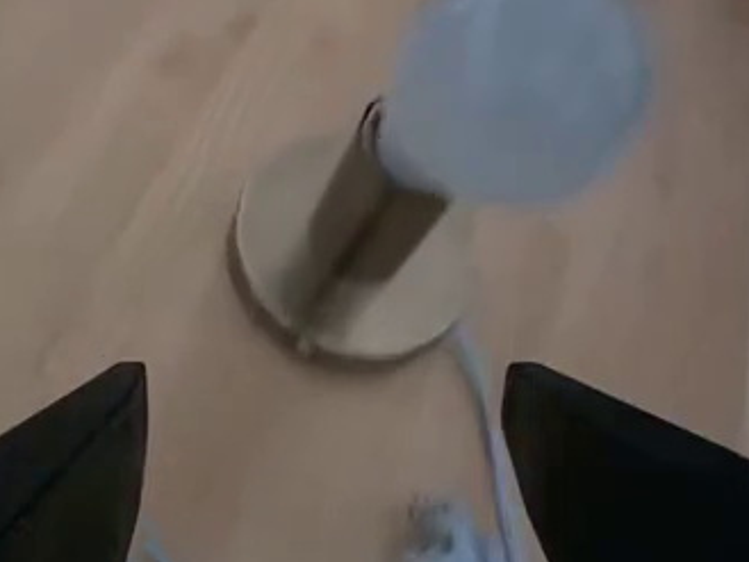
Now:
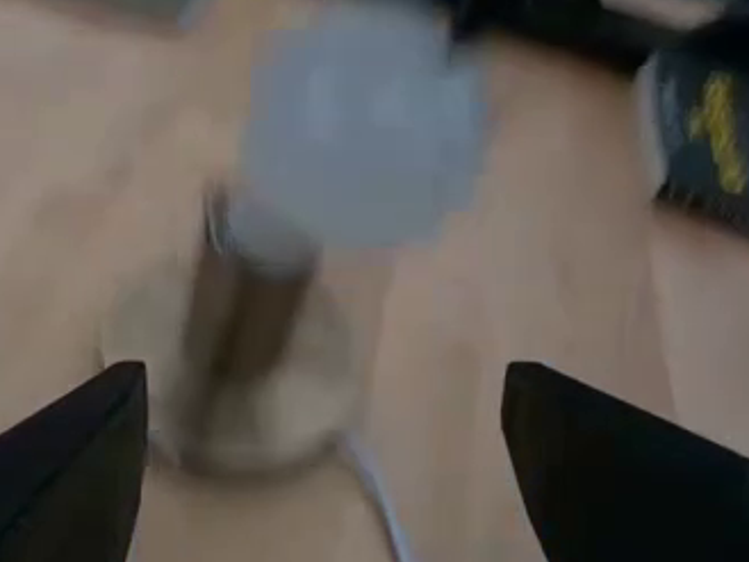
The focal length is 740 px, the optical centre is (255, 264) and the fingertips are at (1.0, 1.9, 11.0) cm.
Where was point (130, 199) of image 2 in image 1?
[252, 52]
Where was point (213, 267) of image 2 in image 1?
[360, 161]
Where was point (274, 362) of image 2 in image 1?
[397, 269]
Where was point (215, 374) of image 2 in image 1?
[336, 269]
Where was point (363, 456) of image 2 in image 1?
[466, 341]
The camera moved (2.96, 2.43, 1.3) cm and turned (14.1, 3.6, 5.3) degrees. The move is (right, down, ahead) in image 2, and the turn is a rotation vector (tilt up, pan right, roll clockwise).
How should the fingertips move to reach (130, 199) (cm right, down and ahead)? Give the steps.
Match in image 1: (252, 52)
Lens distortion: small
Corrected for the turn = (252, 52) rotated by (-14.1, -3.6, -5.3) degrees = (196, 242)
Parallax in x = 196 - 130 = 66 px
Pixels from centre = 196 - 255 = -59 px
Depth = (focal length × move right - pixels from centre × move ahead) / parallax = (740 × 2.96 - (-59) × 1.3) / 66 = (2190.4 - (-76.7)) / 66 = 2267.1 / 66 = 34.4 cm
Right of the camera = (x - centre x) × depth / focal length = (130 - 255) × 34.4 / 740 = -5.8 cm
Down from the camera = (y - centre y) × depth / focal length = (199 - 264) × 34.4 / 740 = -3.0 cm
From the fingertips = (right, down, depth) - fingertips = (-5.8, -3.0, 34.4) - (1.0, 1.9, 11.0) = (-6.8, -4.9, 23.4) cm
Between the fingers? no
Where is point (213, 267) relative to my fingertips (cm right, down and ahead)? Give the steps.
Match in image 1: (360, 161)
Lens distortion: small
Corrected for the turn = (360, 161) rotated by (-14.1, -3.6, -5.3) degrees = (311, 337)
Parallax in x = 311 - 213 = 98 px
Pixels from centre = 311 - 255 = 56 px
Depth = (focal length × move right - pixels from centre × move ahead) / parallax = (740 × 2.96 - 56 × 1.3) / 98 = (2190.4 - 72.8) / 98 = 2117.6 / 98 = 21.6 cm
Right of the camera = (x - centre x) × depth / focal length = (213 - 255) × 21.6 / 740 = -1.2 cm
Down from the camera = (y - centre y) × depth / focal length = (267 - 264) × 21.6 / 740 = 0.1 cm
From the fingertips = (right, down, depth) - fingertips = (-1.2, 0.1, 21.6) - (1.0, 1.9, 11.0) = (-2.2, -1.8, 10.6) cm
Between the fingers? no
